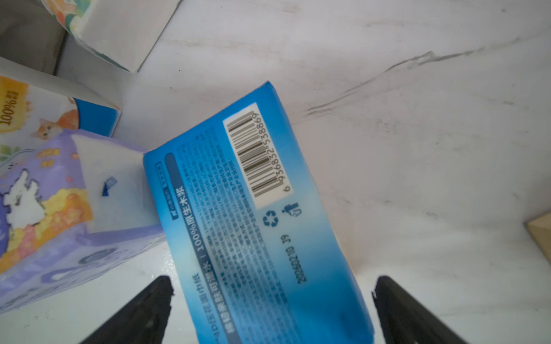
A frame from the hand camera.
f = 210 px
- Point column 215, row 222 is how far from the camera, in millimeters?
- Depth: 108 millimeters.
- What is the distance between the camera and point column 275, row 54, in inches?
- 6.7 inches or so.
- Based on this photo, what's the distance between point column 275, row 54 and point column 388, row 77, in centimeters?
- I get 8.8 centimeters.
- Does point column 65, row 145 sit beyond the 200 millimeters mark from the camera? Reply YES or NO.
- NO
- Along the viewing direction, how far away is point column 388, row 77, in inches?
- Its depth is about 6.1 inches.
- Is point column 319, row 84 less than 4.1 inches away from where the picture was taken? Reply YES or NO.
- NO
